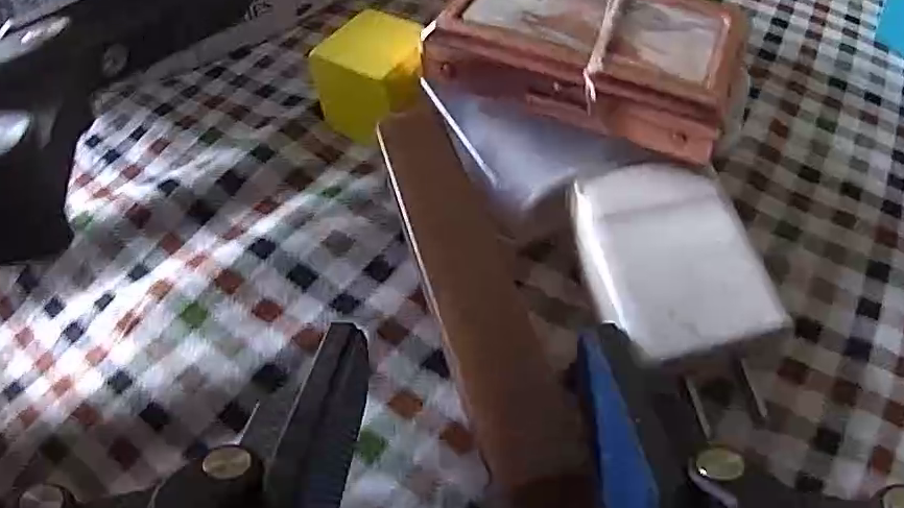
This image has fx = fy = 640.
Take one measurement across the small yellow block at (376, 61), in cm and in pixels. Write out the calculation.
Real size ~ 3.8 cm
Edge pixels: (322, 115), (415, 23)
Apparent size = sqrt((415 - 322)**2 + (115 - 23)**2) = 131 px
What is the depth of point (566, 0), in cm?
15.3
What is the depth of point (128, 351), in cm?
13.9
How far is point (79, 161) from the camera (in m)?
0.192
